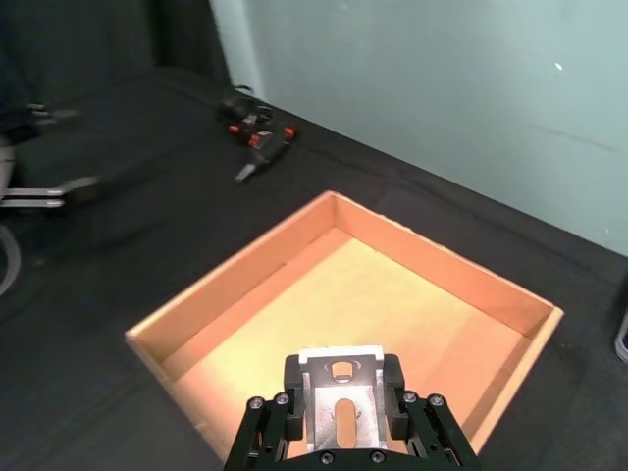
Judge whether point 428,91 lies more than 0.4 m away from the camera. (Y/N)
Y
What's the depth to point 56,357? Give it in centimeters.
29
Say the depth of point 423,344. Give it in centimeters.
28
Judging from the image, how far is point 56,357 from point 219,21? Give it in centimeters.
83
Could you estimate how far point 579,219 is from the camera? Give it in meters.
0.60
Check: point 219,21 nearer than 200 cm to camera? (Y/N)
Y
